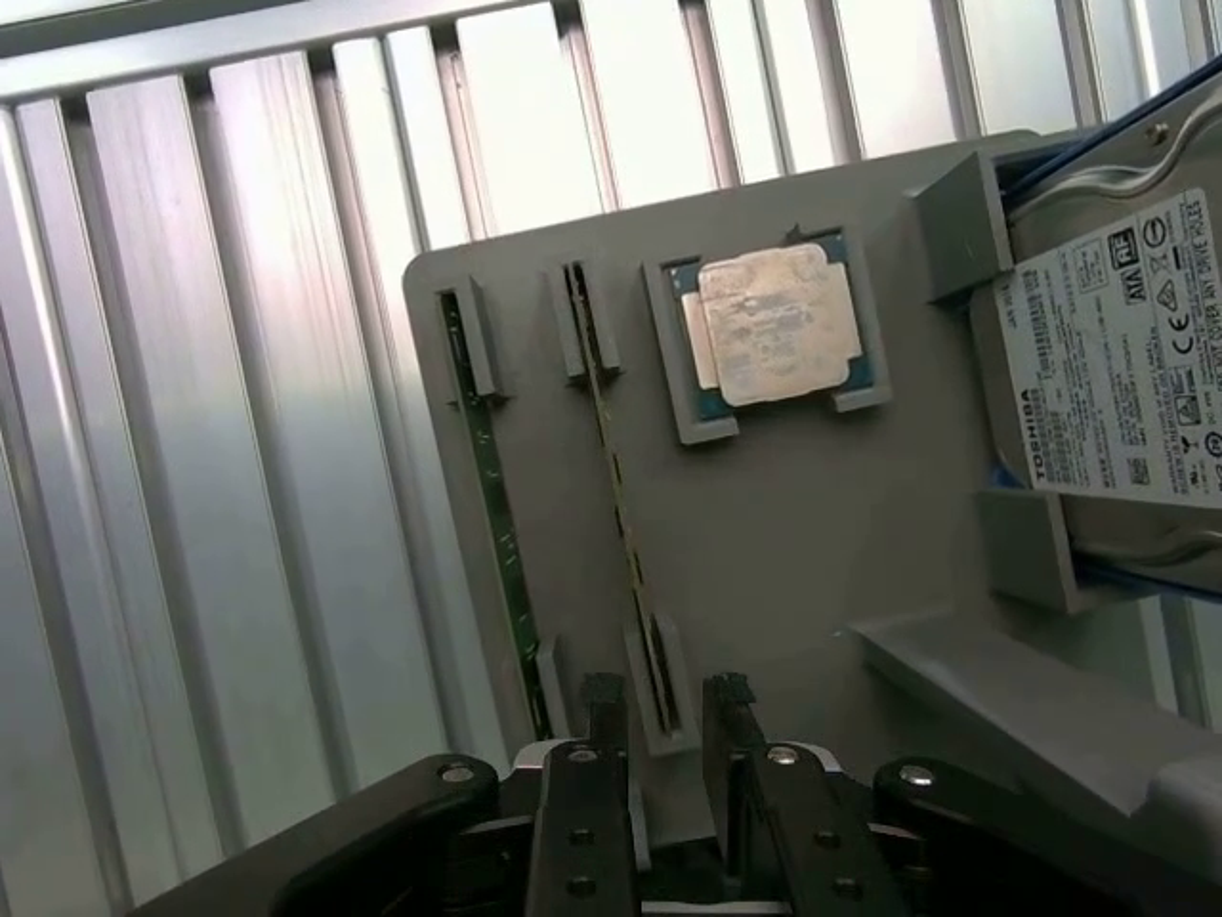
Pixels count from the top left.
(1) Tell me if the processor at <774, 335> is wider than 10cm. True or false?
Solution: False
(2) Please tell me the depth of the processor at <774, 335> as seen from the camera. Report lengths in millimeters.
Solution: Approximately 220mm
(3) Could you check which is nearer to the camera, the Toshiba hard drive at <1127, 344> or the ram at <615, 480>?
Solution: The Toshiba hard drive
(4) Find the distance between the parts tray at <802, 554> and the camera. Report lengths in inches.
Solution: Approximately 9.2in
